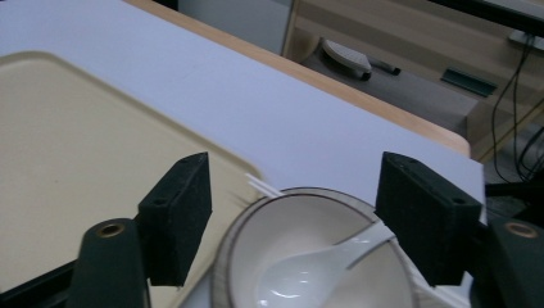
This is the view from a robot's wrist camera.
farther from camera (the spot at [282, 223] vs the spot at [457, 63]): the spot at [457, 63]
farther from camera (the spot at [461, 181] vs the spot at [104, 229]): the spot at [461, 181]
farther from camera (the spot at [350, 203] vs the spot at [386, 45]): the spot at [386, 45]
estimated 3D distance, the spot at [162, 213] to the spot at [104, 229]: 13 mm
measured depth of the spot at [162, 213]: 67 mm
